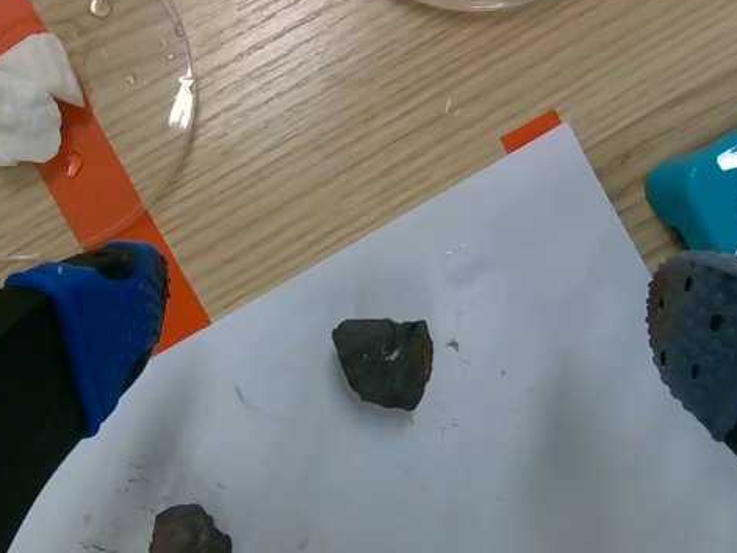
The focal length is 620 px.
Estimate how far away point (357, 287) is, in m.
0.17
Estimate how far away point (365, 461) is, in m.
0.17
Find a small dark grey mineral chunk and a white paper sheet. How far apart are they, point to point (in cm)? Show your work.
Small dark grey mineral chunk: at (384, 354), depth ≈ 15.0 cm
White paper sheet: at (546, 495), depth ≈ 17.0 cm
Offset in the image plane ≈ 6.3 cm
Depth offset = 17.0 - 15.0 = 2.0 cm
Total distance = sqrt(offset in the image plane^2 + depth offset^2) = sqrt(6.3^2 + 2.0^2) = 6.6 cm
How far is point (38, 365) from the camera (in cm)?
8.2
